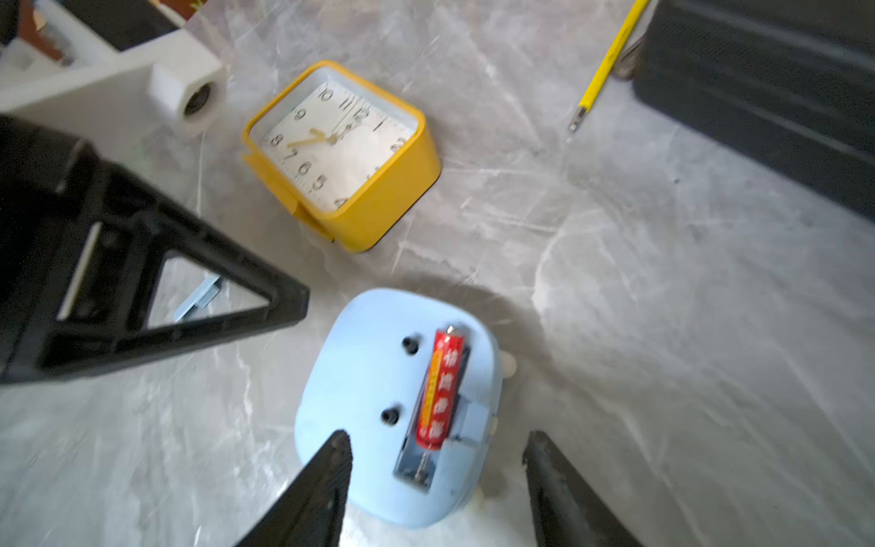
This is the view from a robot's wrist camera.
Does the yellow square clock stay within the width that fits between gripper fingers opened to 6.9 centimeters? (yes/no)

No

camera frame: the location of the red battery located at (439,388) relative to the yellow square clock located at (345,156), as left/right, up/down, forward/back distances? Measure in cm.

Right: 6.8 centimeters; down: 12.5 centimeters; back: 9.7 centimeters

